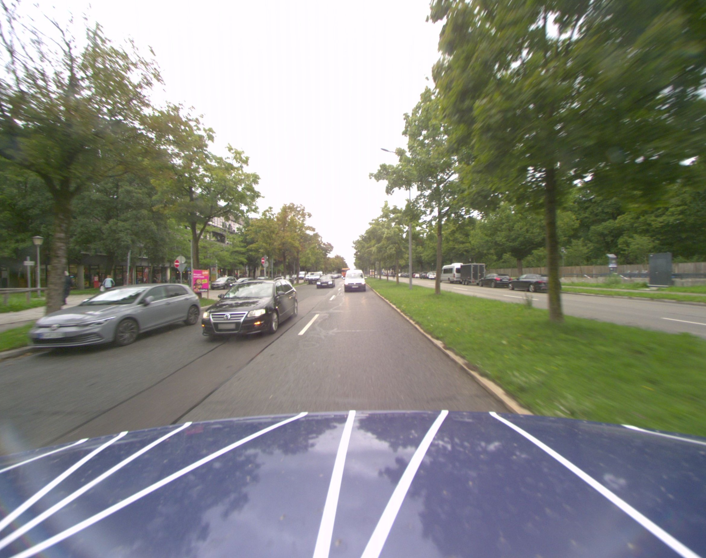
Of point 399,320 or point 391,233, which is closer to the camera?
point 399,320

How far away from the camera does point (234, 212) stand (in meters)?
14.2

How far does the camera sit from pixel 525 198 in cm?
732

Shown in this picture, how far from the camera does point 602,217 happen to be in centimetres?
4124

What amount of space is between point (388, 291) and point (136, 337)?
14203 millimetres

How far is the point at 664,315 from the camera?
31.4 feet

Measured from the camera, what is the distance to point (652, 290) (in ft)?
55.7

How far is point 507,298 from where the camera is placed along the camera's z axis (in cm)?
1528

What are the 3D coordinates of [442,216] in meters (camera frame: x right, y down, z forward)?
(4.14, -2.91, 12.68)

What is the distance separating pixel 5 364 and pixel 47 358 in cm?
59

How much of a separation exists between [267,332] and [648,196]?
818 centimetres

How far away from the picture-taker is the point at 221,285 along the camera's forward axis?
32.7 m

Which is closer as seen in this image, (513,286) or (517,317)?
(517,317)

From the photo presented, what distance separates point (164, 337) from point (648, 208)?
39.1 feet

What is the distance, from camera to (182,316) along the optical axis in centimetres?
867

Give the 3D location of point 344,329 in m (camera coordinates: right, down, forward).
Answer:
(-0.26, 1.51, 8.19)

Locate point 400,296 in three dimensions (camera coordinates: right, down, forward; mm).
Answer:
(2561, 931, 14818)

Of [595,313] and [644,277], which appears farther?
[644,277]

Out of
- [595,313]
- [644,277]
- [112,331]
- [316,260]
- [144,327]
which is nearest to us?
[112,331]

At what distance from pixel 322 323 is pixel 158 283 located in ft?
130

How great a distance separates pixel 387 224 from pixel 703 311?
2070 centimetres

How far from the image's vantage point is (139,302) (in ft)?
23.7

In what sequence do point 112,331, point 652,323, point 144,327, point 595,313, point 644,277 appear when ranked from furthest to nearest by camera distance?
point 644,277 > point 595,313 > point 652,323 > point 144,327 > point 112,331
